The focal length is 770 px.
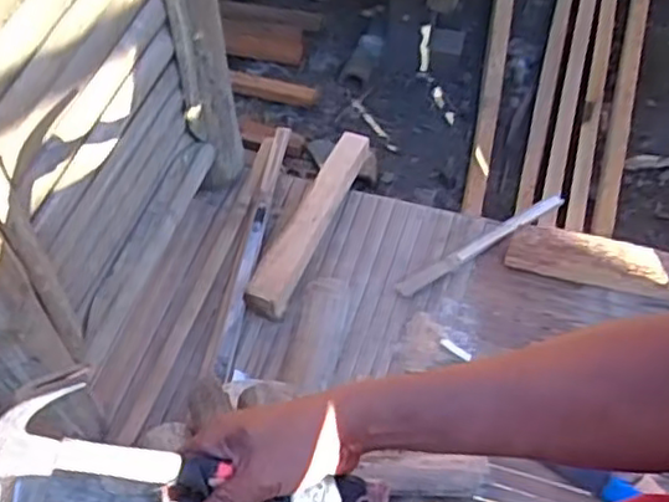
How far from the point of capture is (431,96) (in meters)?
2.703

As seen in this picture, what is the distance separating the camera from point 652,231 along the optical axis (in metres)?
2.347

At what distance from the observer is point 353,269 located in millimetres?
1147

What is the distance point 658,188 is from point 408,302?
5.274 feet

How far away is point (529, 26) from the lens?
2.793m

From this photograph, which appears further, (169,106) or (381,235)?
(381,235)

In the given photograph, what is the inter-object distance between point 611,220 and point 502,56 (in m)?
0.657

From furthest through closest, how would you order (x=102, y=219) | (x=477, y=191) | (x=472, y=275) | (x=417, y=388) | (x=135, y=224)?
(x=477, y=191)
(x=472, y=275)
(x=135, y=224)
(x=102, y=219)
(x=417, y=388)

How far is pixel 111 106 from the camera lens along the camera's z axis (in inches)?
33.82

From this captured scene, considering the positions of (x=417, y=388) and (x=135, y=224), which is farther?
(x=135, y=224)

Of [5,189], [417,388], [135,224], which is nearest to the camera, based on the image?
[417,388]

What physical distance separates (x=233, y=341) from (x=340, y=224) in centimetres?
25.1

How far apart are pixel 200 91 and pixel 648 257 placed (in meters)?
0.670

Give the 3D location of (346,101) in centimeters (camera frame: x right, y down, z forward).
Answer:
(3.9, -49.3, 265.1)

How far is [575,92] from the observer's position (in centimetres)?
275.8

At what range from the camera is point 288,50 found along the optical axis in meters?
2.709

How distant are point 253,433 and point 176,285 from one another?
0.706 m

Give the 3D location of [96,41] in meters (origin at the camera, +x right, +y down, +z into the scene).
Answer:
(-0.241, -0.209, 0.799)

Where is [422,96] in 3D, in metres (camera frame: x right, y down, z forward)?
(0.301, -0.525, 2.744)

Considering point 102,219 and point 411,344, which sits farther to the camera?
point 411,344

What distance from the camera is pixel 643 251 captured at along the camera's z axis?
1.118 m

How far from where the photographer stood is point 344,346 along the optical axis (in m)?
1.070

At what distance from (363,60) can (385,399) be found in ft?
7.841
